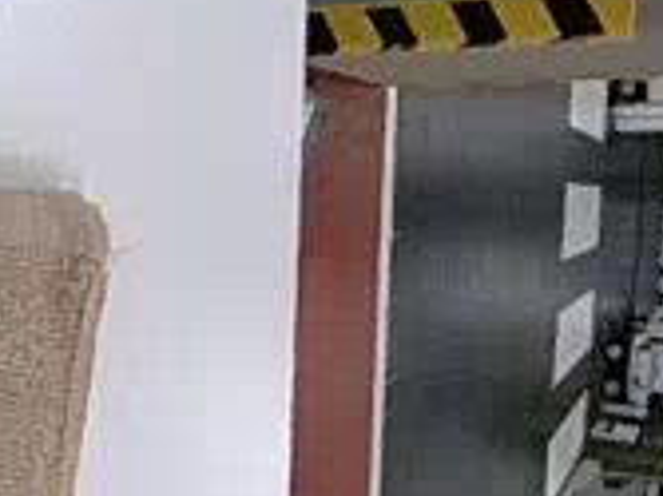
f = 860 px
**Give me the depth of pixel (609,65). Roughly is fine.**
approximately 2.2 meters

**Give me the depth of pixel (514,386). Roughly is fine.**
approximately 5.1 meters

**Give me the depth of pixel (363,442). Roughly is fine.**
approximately 3.0 meters

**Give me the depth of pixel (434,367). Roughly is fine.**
approximately 3.6 meters

